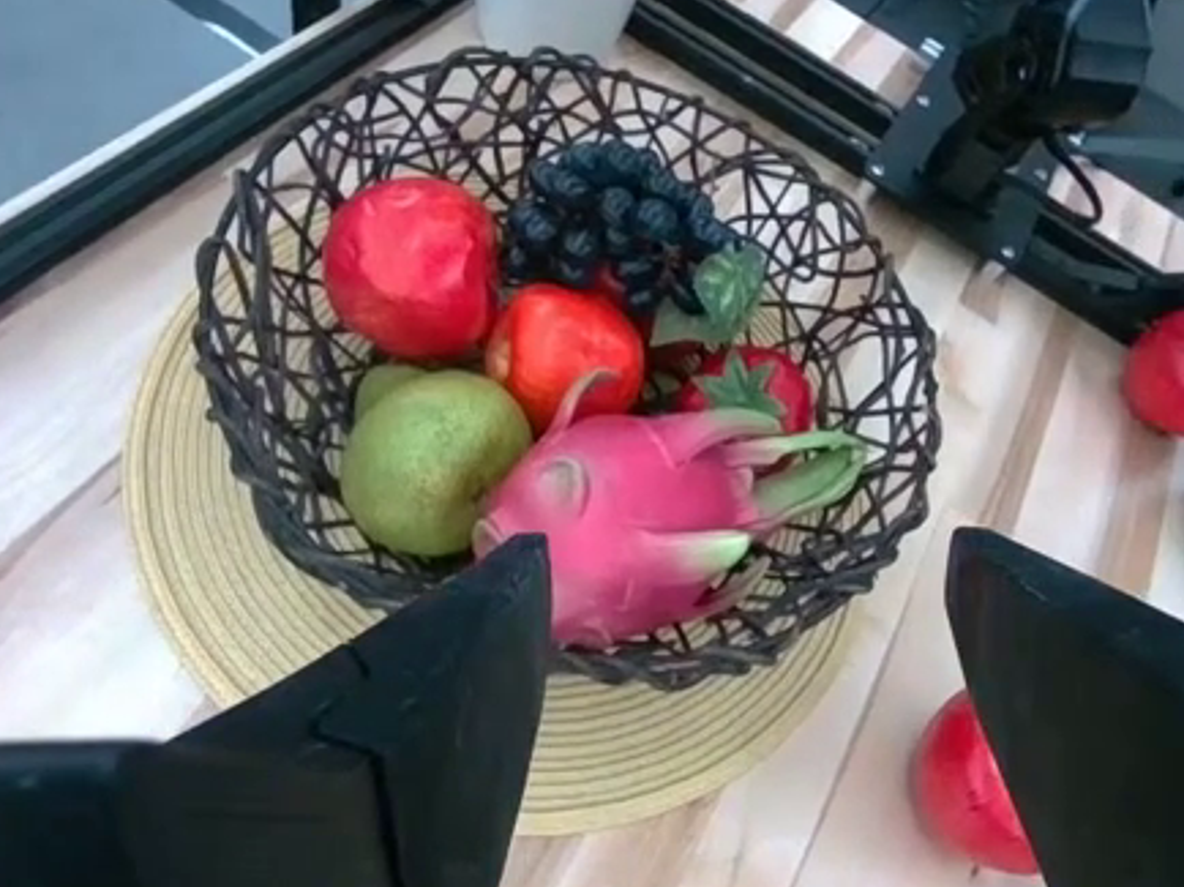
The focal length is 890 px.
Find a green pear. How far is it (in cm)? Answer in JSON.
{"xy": [437, 440], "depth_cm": 34.7}
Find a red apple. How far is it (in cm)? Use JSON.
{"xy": [407, 249], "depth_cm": 37.2}
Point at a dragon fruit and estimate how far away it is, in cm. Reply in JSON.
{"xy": [639, 489], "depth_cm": 32.5}
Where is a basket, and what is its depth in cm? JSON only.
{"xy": [476, 113], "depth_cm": 44.7}
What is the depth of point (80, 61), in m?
1.619
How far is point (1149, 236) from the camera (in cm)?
71.0
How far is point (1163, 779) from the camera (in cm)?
6.5
